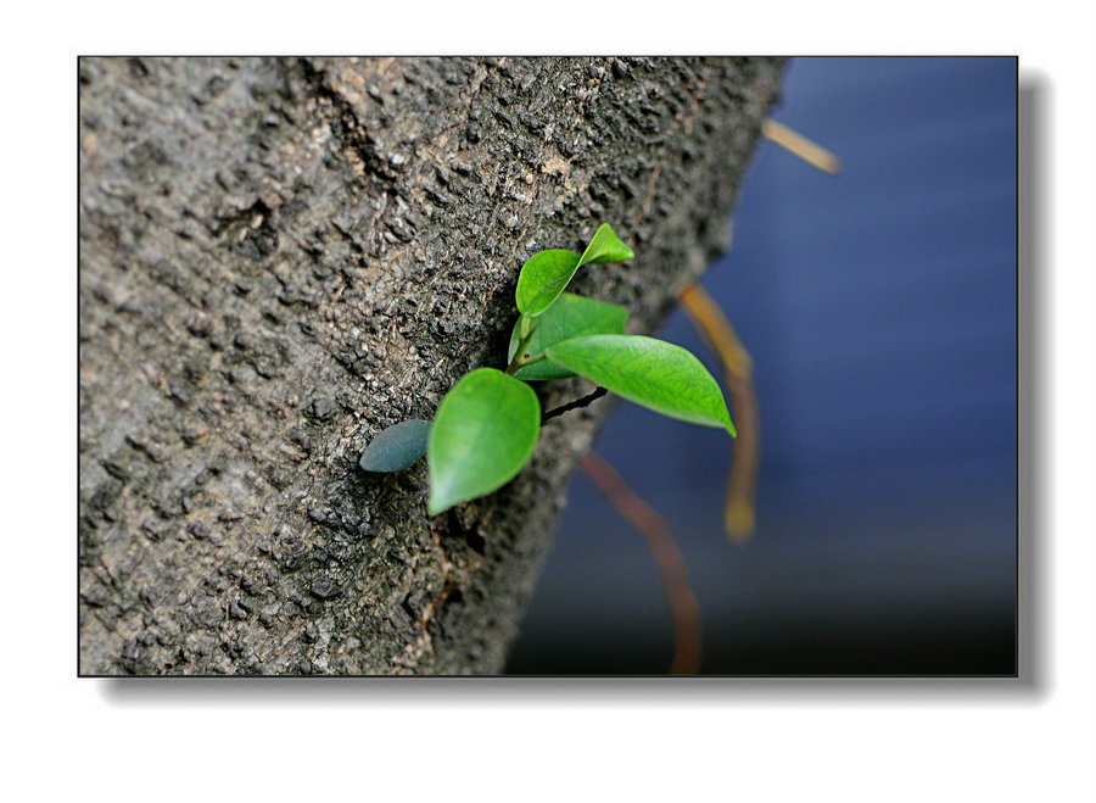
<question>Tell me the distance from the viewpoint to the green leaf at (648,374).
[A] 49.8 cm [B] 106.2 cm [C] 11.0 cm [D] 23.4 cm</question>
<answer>[D]</answer>
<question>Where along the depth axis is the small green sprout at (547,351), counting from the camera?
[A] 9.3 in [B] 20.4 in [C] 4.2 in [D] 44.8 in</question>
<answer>[A]</answer>
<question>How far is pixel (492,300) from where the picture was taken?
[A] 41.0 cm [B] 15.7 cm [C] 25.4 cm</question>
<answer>[C]</answer>
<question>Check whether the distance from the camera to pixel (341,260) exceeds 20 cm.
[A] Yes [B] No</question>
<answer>[A]</answer>
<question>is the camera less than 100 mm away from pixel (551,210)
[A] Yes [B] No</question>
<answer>[B]</answer>
